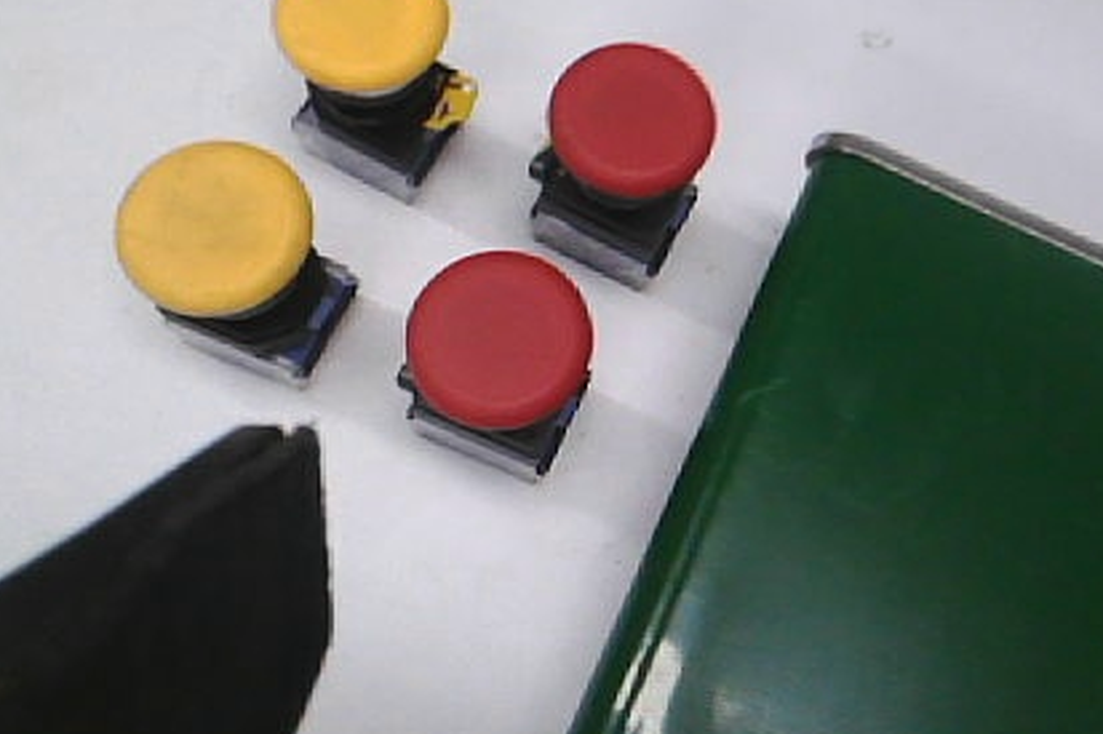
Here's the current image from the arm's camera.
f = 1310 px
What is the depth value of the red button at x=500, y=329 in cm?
Roughly 26.9 cm from the viewpoint.
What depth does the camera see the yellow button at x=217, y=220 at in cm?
Maybe 26.7 cm.
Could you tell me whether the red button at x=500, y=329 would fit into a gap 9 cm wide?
yes
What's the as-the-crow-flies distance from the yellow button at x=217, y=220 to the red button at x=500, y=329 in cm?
approx 6.1 cm
